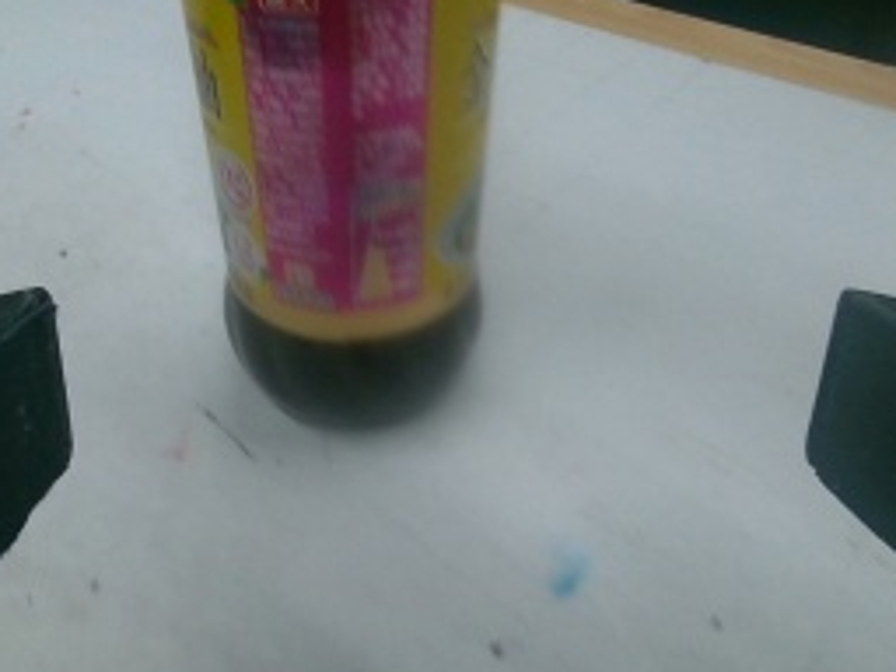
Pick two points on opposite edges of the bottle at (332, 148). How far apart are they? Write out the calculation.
Real span ~ 5.5 cm
Edges: (208, 148), (484, 148)
Span in the image = 484 - 208 = 276 px
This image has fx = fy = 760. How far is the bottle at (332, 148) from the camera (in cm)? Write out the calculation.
Depth = focal length * real span / span in the image = 760 * 5.5 / 276 = 15.1 cm
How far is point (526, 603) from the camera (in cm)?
15.7
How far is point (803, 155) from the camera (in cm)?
29.1
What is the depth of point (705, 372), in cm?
20.6
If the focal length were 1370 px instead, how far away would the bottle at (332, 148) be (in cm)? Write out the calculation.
Depth = focal length * real span / span in the image = 1370 * 5.5 / 276 = 27.3 cm
